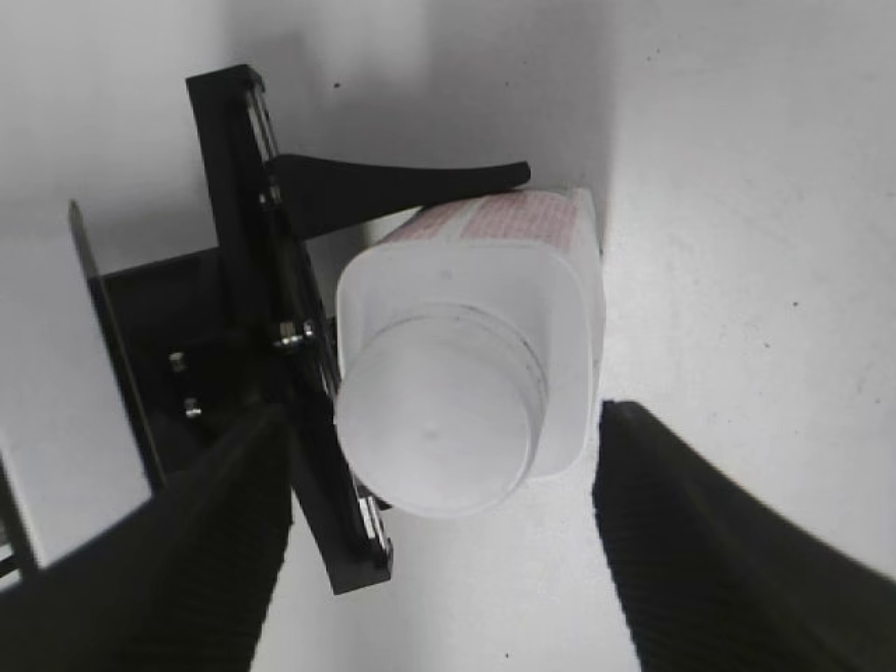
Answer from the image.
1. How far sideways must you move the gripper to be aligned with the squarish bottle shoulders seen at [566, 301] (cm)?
right: 2.6 centimeters
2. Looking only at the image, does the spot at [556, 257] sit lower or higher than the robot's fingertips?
higher
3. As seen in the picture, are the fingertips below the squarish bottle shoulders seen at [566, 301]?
yes
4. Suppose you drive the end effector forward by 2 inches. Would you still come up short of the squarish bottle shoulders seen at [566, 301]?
no
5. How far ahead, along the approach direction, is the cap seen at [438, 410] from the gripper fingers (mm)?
approx. 7 millimeters
